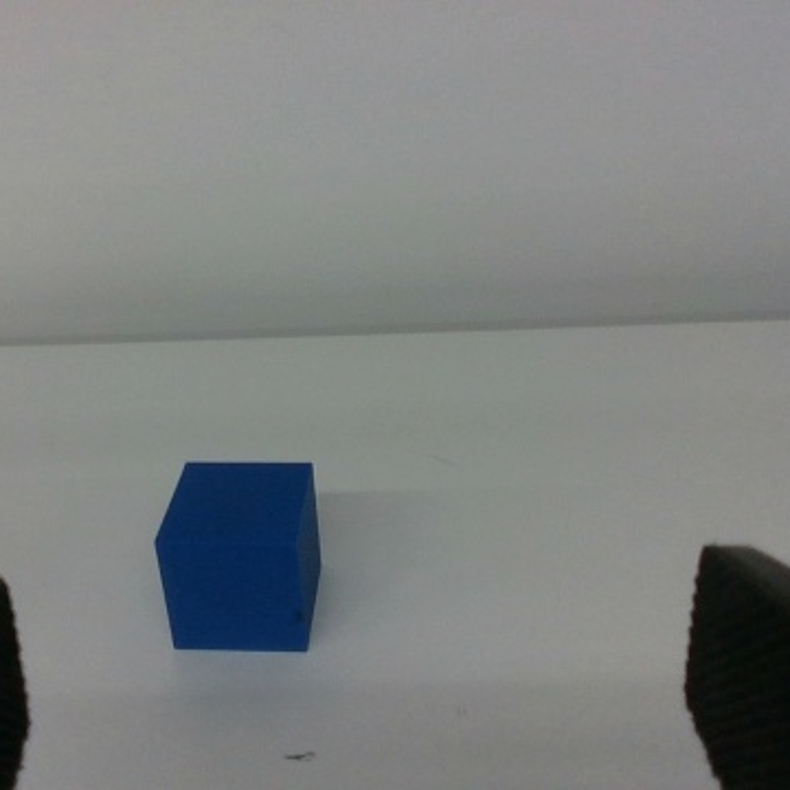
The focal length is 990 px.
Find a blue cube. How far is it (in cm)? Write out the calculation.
Pixel: (238, 536)
Endpoints: (238, 464), (238, 648)
Size in the image = 648 - 464 = 184 px
Actual size ≈ 6.8 cm
Distance = focal length · actual size / size in the image = 990 · 6.8 / 184 = 36.6 cm
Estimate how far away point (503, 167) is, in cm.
60.7
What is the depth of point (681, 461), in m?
0.46
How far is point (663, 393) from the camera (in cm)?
51.8
